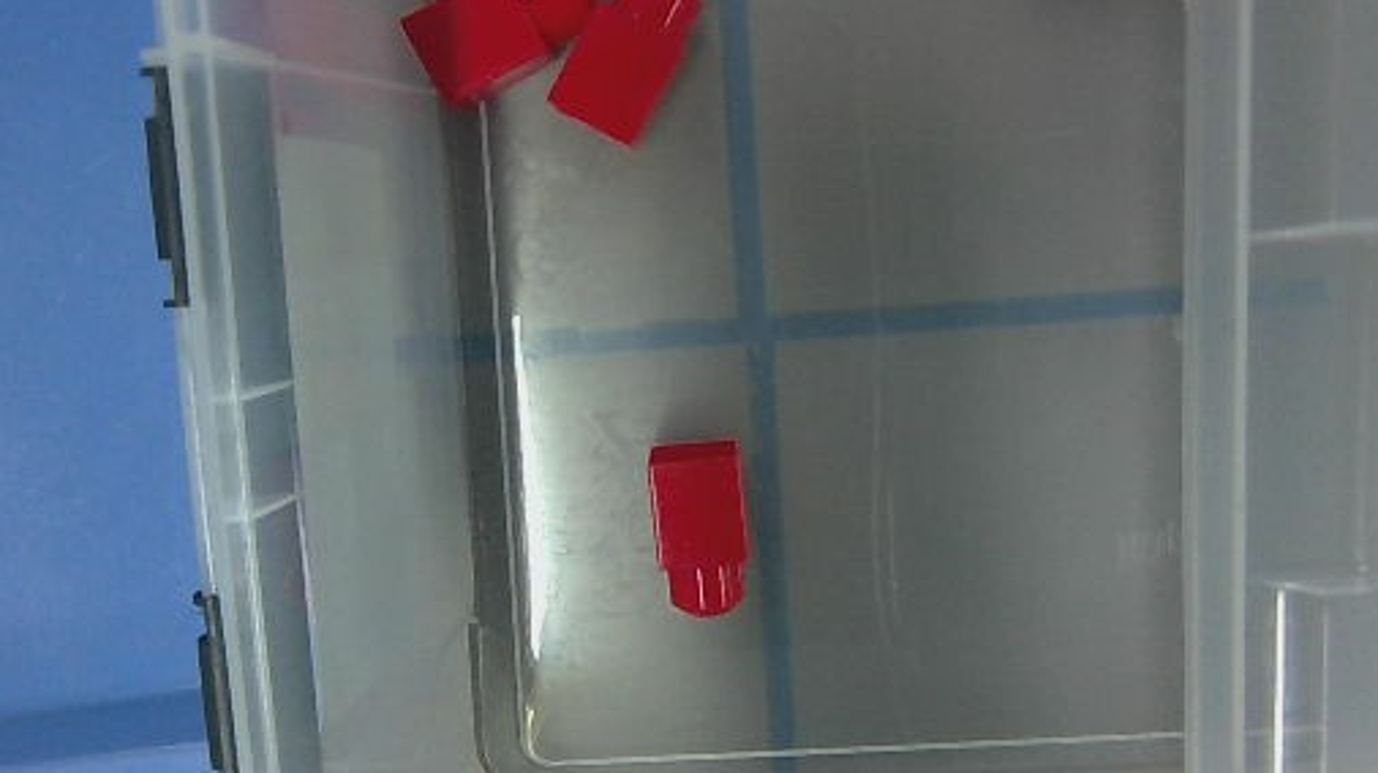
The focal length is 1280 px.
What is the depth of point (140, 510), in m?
0.453
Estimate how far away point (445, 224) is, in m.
0.432
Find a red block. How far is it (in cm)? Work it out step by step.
Pixel: (616, 72)
Edge pixels: (589, 25), (675, 72)
Apparent size = √((675 - 589)² + (72 - 25)²) = 98 px
Real size ≈ 3.1 cm
Distance from the camera = focal length × real size / apparent size = 1280 × 3.1 / 98 = 40.5 cm
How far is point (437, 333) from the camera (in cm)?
41.9
